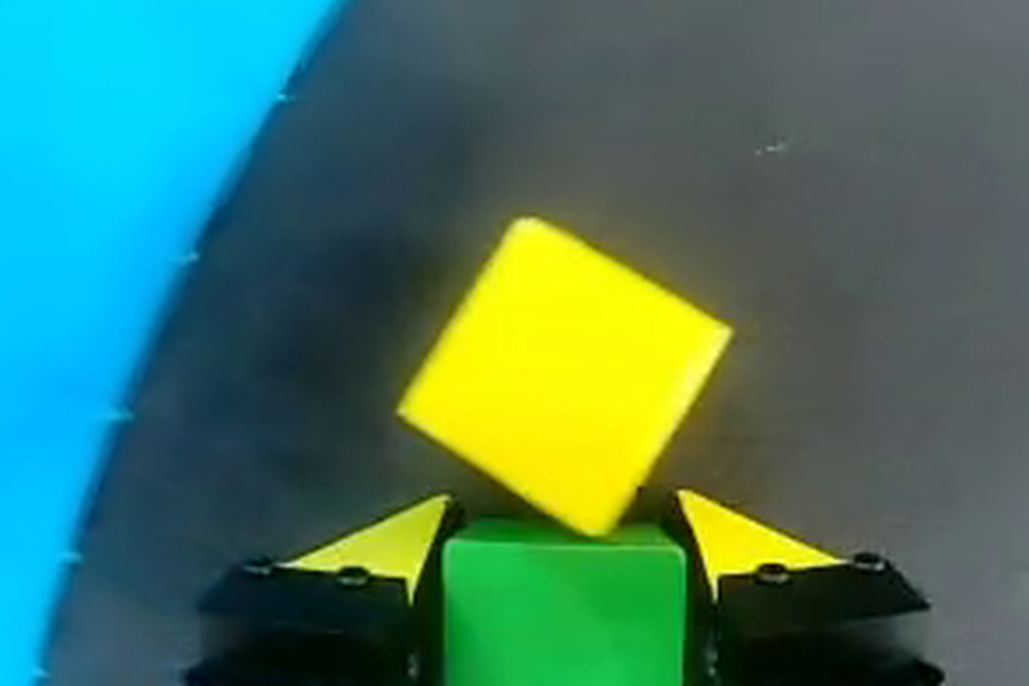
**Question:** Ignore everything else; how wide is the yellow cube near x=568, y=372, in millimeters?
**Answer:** 29 millimeters

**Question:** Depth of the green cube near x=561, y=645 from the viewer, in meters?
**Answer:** 0.086 meters

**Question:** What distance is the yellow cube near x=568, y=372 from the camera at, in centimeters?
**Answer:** 8.5 centimeters

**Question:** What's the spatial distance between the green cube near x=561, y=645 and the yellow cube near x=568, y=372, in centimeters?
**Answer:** 3.7 centimeters

